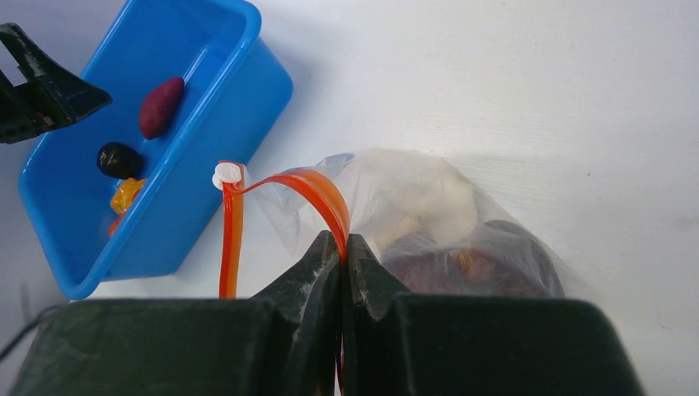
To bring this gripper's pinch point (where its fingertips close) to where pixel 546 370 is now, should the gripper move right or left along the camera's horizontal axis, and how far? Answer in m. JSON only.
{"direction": "right", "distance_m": 0.019}

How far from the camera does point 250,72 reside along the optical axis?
1.330ft

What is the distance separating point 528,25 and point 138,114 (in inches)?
23.33

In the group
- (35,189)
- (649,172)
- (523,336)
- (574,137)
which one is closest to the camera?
(523,336)

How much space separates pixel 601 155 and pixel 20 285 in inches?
37.18

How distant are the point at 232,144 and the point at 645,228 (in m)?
0.427

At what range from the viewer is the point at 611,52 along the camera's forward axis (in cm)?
32.6

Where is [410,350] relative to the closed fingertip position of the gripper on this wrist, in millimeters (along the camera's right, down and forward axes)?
(8, -4, -116)

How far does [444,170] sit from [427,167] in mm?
18

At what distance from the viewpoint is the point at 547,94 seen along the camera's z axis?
34.1 cm

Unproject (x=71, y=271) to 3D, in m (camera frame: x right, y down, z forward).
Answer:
(-0.332, 0.090, 0.424)

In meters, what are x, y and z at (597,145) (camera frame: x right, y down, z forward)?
(0.221, -0.045, 0.311)

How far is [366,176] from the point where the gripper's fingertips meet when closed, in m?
0.252

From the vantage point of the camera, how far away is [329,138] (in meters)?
0.446

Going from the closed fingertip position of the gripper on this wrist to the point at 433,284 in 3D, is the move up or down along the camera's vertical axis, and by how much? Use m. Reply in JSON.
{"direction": "down", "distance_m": 0.062}

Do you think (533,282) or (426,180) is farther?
(426,180)

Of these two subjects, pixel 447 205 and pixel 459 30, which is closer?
pixel 447 205

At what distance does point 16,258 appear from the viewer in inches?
25.86

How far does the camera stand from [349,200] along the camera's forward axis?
0.398 m

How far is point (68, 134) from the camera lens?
54.7 cm

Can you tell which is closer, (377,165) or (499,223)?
(499,223)

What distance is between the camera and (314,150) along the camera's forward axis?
452 mm

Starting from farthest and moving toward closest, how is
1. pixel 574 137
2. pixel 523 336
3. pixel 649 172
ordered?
pixel 574 137, pixel 649 172, pixel 523 336

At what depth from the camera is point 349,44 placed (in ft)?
1.548

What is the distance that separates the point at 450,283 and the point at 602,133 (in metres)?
0.189

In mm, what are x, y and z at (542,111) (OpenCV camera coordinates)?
(189, -81, 339)

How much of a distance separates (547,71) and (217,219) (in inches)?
17.22
